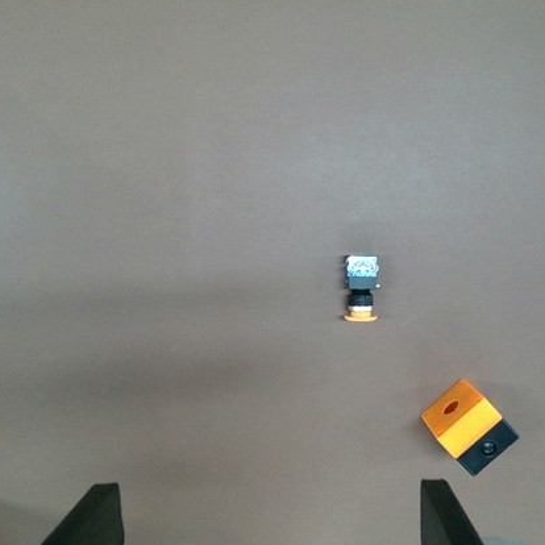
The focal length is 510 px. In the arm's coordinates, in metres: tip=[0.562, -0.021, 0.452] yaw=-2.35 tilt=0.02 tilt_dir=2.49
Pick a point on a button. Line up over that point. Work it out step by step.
Button: at (361, 287)
Where the gripper would land: (290, 302)
Error right in the picture ≈ 0.081 m
Error up in the picture ≈ 0.021 m
Picture right, in the arm's axes = (cos(yaw), sin(yaw)) = (cos(-2.35), sin(-2.35)) = (-0.703, -0.711)
Picture up, in the arm's axes = (-sin(yaw), cos(yaw)) = (0.711, -0.703)
Move = error right · picture right + error up · picture up = 0.081 · (-0.703, -0.711) + 0.021 · (0.711, -0.703) = (-0.042, -0.072) m
New position = tip + move = (0.562, -0.021) + (-0.042, -0.072) = (0.520, -0.093) m
Length of the move = √((-0.042)² + (-0.072)²) = 0.083 m
Lined up before moving (within 0.02 m)? 0.083 ≥ 0.02, so no
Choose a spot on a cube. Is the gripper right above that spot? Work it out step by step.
Cube: at (466, 425)
Where the gripper would land: (290, 302)
Error right in the picture ≈ 0.194 m
Error up in the picture ≈ -0.131 m
Picture right, in the arm's axes = (cos(yaw), sin(yaw)) = (cos(-2.35), sin(-2.35)) = (-0.703, -0.711)
Picture up, in the arm's axes = (-sin(yaw), cos(yaw)) = (0.711, -0.703)
Move = error right · picture right + error up · picture up = 0.194 · (-0.703, -0.711) + (-0.131) · (0.711, -0.703) = (-0.230, -0.046) m
New position = tip + move = (0.562, -0.021) + (-0.230, -0.046) = (0.332, -0.067) m
Length of the move = √((-0.230)² + (-0.046)²) = 0.235 m
Lined up (within 0.02 m)? 0.235 ≥ 0.02, so no
